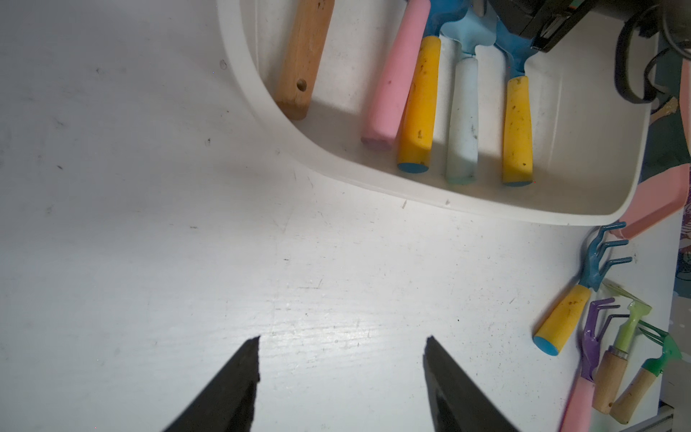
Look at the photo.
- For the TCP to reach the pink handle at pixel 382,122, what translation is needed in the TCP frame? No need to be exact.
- It's 31 mm to the right, 62 mm up and 127 mm forward.
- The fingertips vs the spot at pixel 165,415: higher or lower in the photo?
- In the photo, the fingertips appear higher than the spot at pixel 165,415.
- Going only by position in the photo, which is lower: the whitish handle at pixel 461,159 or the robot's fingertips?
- The robot's fingertips are lower in the photo.
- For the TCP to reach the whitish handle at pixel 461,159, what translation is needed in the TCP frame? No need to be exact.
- It's 105 mm to the right, 30 mm up and 145 mm forward.
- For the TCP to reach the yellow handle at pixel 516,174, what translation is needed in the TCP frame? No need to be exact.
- It's 176 mm to the right, 9 mm up and 169 mm forward.
